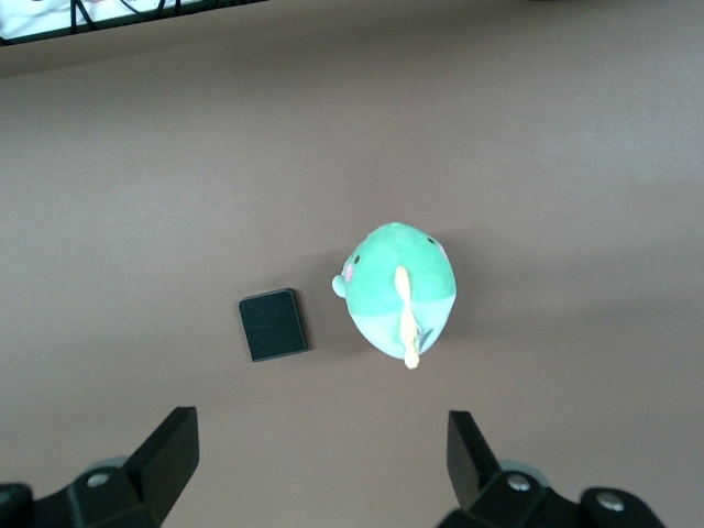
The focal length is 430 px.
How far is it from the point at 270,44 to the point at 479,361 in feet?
1.564

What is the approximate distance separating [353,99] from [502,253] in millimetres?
266

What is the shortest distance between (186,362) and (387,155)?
0.377 metres

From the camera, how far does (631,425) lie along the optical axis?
545 millimetres

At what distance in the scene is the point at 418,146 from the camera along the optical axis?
20.65 inches

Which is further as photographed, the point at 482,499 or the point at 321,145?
the point at 321,145

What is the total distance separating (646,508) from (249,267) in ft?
1.636

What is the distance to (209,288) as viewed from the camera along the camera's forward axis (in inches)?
21.80

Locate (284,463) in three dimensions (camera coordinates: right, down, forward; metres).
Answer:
(-0.095, 0.267, 0.572)

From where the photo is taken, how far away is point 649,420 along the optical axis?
0.544 meters

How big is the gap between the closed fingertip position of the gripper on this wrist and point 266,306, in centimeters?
39.5

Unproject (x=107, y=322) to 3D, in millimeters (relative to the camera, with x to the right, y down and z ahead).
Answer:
(-330, 76, 564)

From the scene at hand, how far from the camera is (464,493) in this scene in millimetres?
126

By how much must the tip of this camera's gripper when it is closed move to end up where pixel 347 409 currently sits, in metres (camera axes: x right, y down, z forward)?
(0.001, 0.130, 0.397)

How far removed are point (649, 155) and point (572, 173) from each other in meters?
0.094

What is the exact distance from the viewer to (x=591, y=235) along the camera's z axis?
0.526 meters

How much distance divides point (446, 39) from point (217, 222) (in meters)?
0.363

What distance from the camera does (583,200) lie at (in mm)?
522

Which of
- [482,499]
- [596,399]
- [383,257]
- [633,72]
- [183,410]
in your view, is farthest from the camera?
[596,399]

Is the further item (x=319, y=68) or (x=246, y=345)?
(x=246, y=345)

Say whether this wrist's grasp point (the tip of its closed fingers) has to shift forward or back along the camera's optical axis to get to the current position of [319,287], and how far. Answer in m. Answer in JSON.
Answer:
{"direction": "forward", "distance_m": 0.384}

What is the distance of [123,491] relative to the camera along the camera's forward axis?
0.105 meters

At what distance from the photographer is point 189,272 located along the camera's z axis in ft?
1.813

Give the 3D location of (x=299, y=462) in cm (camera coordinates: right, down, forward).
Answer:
(-7.4, 26.5, 57.1)

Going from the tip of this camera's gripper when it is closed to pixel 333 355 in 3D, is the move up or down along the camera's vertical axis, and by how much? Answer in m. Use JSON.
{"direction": "down", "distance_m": 0.058}

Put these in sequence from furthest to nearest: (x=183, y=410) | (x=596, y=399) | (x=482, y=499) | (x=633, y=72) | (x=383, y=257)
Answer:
1. (x=596, y=399)
2. (x=633, y=72)
3. (x=383, y=257)
4. (x=183, y=410)
5. (x=482, y=499)
